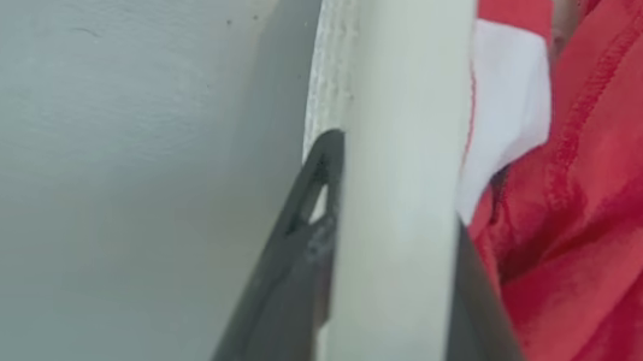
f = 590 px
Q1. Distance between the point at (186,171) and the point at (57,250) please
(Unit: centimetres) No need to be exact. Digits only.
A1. 5

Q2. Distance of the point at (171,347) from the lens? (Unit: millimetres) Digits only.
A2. 240

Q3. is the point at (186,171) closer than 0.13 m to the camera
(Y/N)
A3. N

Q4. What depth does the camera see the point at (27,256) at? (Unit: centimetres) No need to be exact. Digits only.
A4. 22

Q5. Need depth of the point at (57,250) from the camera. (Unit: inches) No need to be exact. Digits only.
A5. 9

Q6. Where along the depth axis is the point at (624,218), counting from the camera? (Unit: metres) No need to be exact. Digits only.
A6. 0.14

